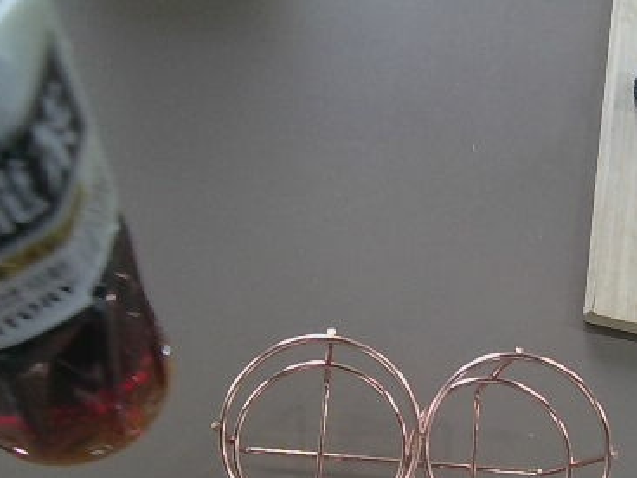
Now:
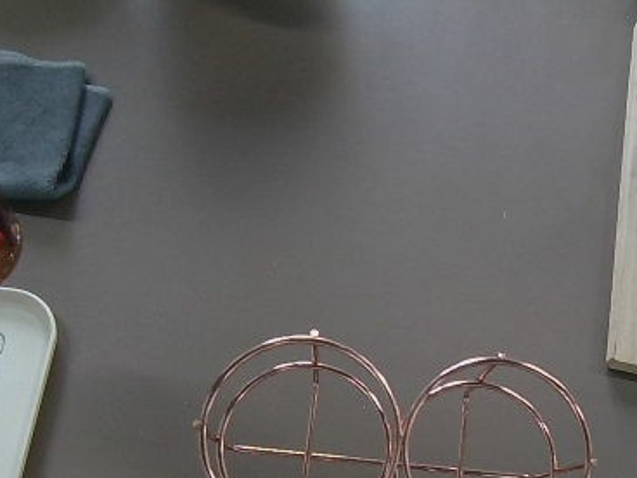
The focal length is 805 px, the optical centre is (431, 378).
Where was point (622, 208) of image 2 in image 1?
[604, 143]
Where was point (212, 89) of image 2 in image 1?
out of view
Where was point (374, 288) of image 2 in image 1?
[325, 226]
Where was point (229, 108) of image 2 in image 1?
[157, 11]
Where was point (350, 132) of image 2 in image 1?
[299, 45]
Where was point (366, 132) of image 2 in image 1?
[317, 46]
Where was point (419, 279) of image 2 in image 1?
[377, 217]
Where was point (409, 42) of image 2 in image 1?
out of view
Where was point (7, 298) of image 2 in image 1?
out of view
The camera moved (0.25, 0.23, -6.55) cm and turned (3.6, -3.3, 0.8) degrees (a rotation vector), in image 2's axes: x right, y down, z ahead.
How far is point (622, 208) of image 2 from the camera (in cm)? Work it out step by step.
Match in image 1: (604, 143)
Lens distortion: small
Without the rotation = (604, 143) rotated by (-3.6, 3.3, -0.8) degrees = (647, 191)
Disparity in x = 647 − 622 = 25 px
Pixels from centre = 647 − 431 = 216 px
Depth = (focal length × move right − pixels from centre × move ahead) ÷ disparity = (805 × 0.25 − 216 × (-6.55)) ÷ 25 = (201.25 − (-1414.8)) ÷ 25 = 1616.05 ÷ 25 = 64.6 cm
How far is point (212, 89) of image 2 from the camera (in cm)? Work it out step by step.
Match in image 1: out of view, so can't triangulate
Depth by eye ≈ 63.6 cm
